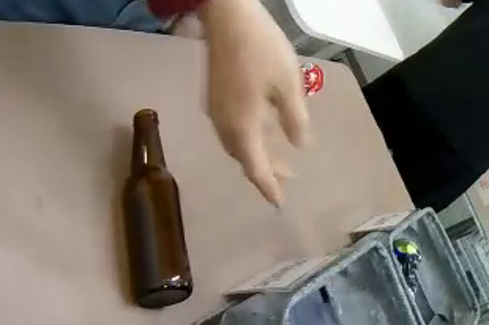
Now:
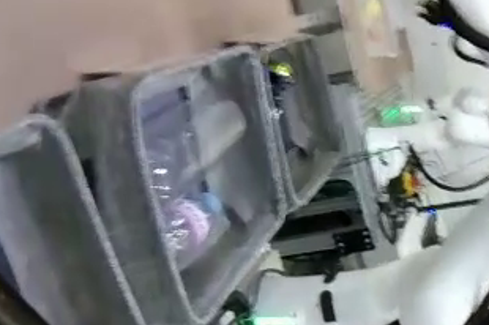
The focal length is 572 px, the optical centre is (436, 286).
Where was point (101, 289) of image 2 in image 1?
out of view
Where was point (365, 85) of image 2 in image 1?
[486, 232]
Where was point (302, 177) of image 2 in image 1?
out of view
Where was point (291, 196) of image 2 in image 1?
out of view
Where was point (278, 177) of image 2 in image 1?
out of view
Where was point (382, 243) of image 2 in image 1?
out of view
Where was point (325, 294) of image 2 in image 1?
out of view
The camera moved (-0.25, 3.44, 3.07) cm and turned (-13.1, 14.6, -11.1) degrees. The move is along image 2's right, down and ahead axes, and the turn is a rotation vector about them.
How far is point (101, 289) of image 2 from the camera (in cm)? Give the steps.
Match in image 1: out of view, so can't triangulate
Depth ≈ 40.0 cm
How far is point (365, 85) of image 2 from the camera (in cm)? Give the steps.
Match in image 1: (486, 232)
Lens distortion: too large to triangulate
Depth ≈ 188.6 cm
